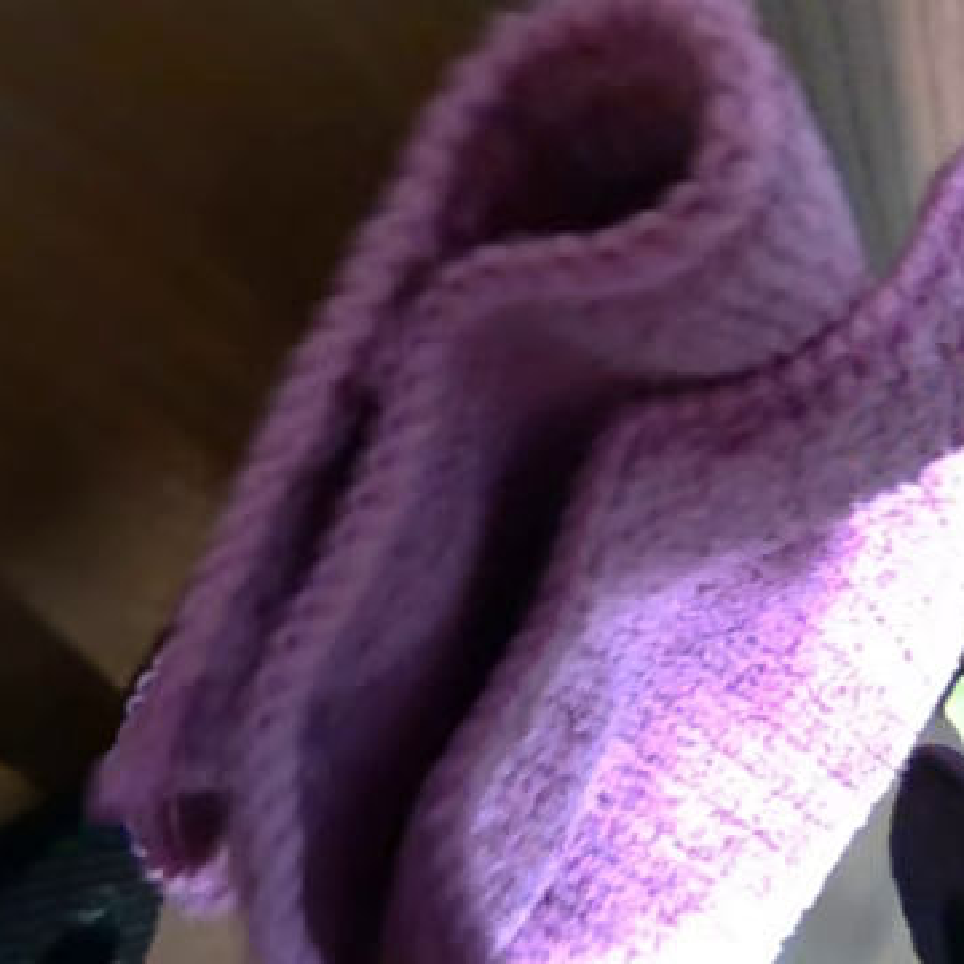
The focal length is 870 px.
* **the purple cloth @ (491, 579) in-plane end effector correction:** 0.1 cm to the left and 3.2 cm up
